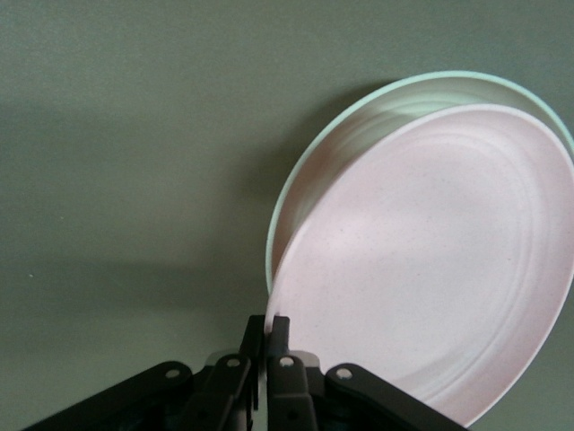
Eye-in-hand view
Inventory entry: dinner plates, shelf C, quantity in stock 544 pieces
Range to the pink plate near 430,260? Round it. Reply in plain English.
Roughly 20 cm from the viewpoint.

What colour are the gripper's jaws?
The gripper's jaws are black.

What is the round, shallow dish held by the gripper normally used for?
Serving food

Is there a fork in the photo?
No, there isn't.

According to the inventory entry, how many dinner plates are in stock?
544 pieces

